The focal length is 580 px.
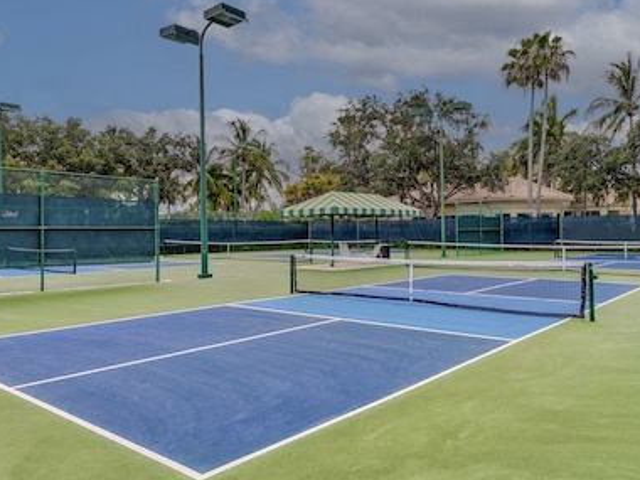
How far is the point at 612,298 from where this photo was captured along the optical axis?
10.3m

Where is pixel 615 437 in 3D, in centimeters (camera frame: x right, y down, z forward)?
(199, 133, 372)

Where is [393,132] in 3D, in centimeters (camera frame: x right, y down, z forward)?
(552, -805, 4235)

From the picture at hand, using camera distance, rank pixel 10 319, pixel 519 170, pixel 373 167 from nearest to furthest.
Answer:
pixel 10 319, pixel 373 167, pixel 519 170

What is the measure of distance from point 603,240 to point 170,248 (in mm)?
21328

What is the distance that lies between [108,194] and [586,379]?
1401cm

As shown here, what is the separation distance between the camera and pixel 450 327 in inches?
313

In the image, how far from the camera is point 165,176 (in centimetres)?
4684

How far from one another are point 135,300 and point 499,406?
928 cm

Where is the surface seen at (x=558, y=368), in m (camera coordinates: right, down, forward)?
(2.38, 1.28, 5.56)

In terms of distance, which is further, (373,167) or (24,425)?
(373,167)

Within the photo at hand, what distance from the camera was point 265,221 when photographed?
3406cm

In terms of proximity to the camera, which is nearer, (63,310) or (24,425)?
(24,425)

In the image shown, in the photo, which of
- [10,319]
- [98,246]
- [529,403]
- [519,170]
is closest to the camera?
[529,403]

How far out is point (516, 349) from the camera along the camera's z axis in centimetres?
645

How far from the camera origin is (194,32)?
630 inches

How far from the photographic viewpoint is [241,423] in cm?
443

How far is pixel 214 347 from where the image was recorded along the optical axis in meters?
7.18

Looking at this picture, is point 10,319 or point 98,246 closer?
point 10,319

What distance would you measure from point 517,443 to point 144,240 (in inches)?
564

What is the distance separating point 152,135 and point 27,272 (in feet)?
93.4

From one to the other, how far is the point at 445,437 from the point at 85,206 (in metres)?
13.9

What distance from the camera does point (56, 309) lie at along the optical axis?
11293 millimetres
